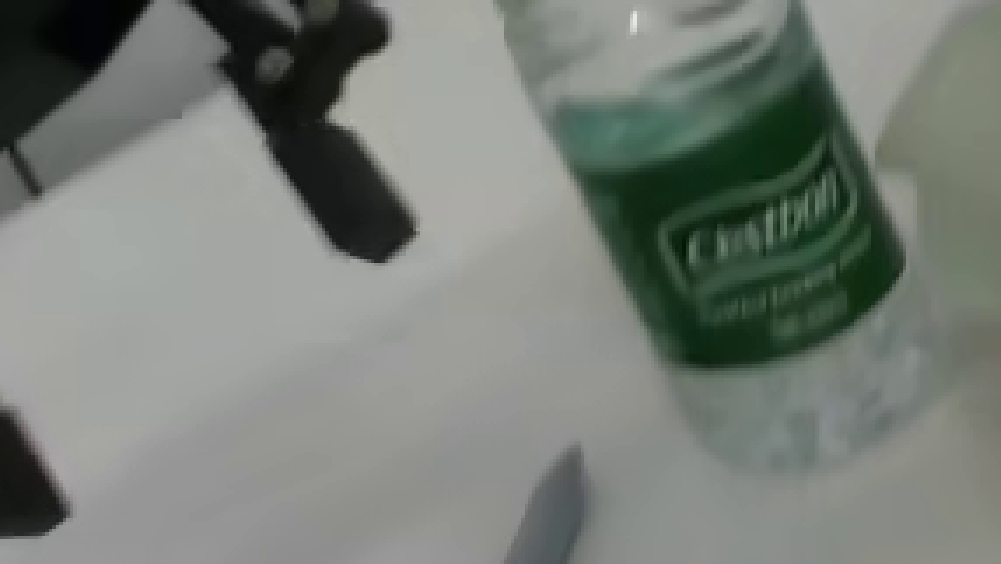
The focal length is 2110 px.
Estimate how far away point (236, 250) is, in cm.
70.4
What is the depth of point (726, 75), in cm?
41.9
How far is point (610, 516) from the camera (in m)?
0.474
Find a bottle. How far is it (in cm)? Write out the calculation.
Position in the image: (652, 8)
Opposite edges: (546, 122), (799, 3)
Apparent span = √((799 - 546)² + (122 - 3)²) = 280 px
True span ≈ 5.7 cm
Distance = focal length × true span / apparent span = 2110 × 5.7 / 280 = 43.0 cm
